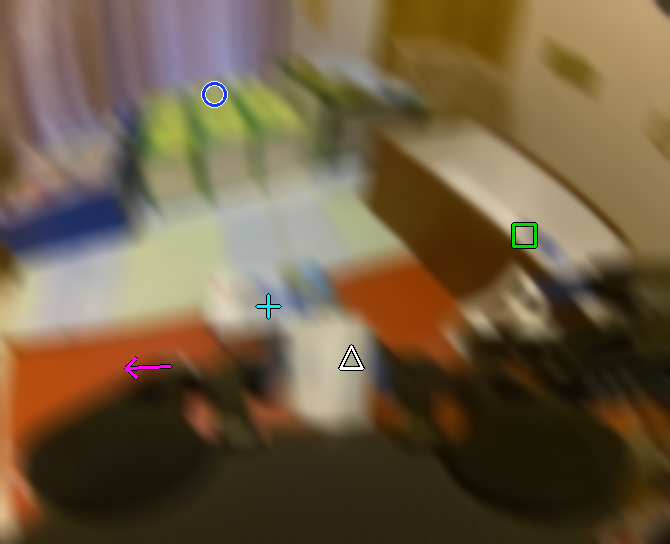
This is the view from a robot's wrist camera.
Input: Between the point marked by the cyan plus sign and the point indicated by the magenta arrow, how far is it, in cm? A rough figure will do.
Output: Straight-line distance, the point indicated by the magenta arrow to the point marked by the cyan plus sign: 17 centimeters.
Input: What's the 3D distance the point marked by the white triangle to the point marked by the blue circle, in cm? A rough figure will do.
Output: The straight-line distance between the point marked by the white triangle and the point marked by the blue circle is 56 centimeters.
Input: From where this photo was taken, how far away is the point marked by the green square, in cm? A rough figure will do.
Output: The point marked by the green square appears at a camera distance of 40 centimeters.
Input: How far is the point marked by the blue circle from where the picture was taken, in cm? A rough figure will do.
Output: The point marked by the blue circle sits 49 centimeters from the camera.
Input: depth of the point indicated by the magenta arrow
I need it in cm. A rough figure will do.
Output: From the viewpoint of this photo, the point indicated by the magenta arrow is 26 centimeters away.
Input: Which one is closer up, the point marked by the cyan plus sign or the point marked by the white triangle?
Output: Of the point marked by the cyan plus sign and the point marked by the white triangle, the lower depth value goes to the point marked by the white triangle.
